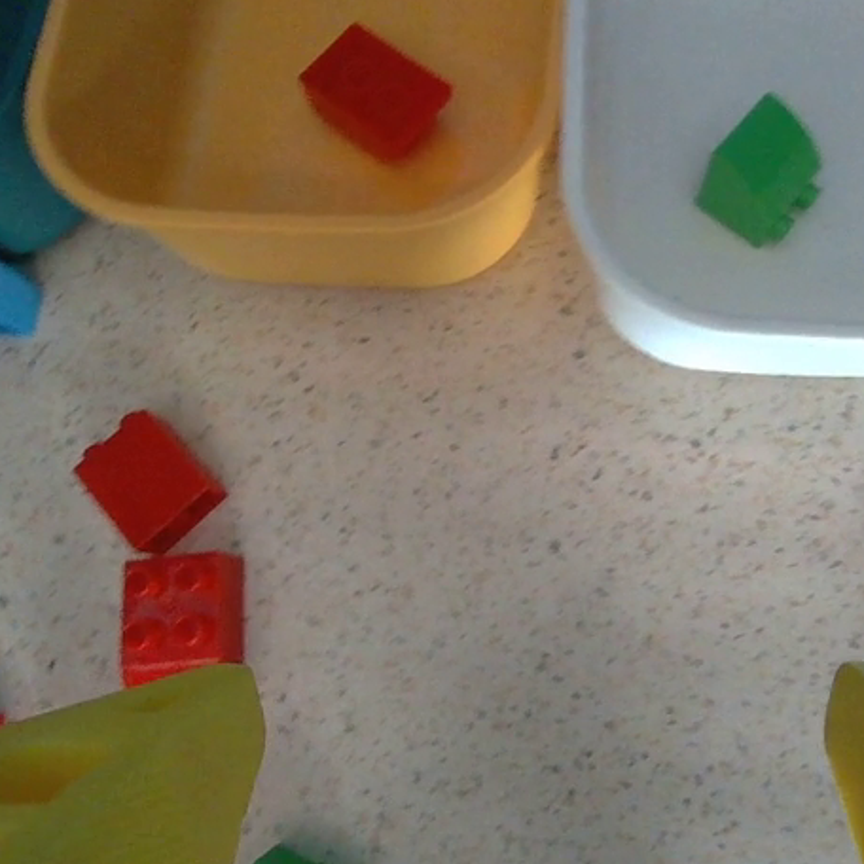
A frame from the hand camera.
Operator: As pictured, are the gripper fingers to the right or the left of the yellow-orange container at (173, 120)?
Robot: right
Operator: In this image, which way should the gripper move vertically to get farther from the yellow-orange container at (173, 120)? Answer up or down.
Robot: down
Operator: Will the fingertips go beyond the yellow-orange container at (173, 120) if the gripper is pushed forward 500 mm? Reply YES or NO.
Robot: YES
